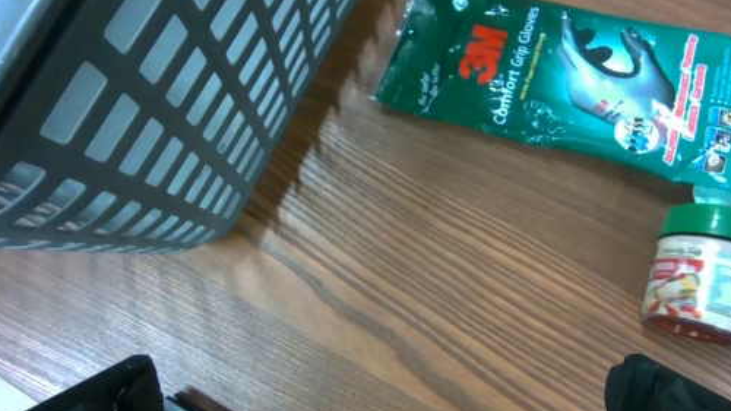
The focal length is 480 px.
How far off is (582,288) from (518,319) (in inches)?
2.20

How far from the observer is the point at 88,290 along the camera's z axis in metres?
0.391

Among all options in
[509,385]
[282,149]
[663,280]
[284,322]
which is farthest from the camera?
[282,149]

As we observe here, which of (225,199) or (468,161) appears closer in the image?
(225,199)

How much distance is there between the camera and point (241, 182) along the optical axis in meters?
0.334

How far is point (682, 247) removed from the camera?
1.012 feet

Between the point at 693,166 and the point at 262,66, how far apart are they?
308mm

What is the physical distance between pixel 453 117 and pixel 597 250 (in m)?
0.155

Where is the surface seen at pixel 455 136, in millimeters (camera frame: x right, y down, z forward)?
(75, -57, 395)

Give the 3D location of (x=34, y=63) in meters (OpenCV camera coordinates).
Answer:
(-0.085, -0.036, 0.127)

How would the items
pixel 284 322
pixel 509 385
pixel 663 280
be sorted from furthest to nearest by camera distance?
pixel 284 322 → pixel 509 385 → pixel 663 280

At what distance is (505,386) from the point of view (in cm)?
34.6

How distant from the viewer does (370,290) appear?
371 mm

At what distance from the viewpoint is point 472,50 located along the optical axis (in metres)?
0.394

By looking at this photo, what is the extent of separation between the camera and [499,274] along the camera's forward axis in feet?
1.199

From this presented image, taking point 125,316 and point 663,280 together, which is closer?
point 663,280

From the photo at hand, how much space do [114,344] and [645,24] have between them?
501mm

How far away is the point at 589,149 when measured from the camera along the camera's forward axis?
0.354 metres

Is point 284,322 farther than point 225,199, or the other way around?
point 284,322

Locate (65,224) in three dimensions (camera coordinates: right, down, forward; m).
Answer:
(-0.121, 0.008, 0.196)

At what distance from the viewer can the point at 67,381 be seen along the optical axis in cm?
37.7

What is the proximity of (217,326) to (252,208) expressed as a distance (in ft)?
0.319

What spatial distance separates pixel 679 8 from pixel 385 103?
27.8cm
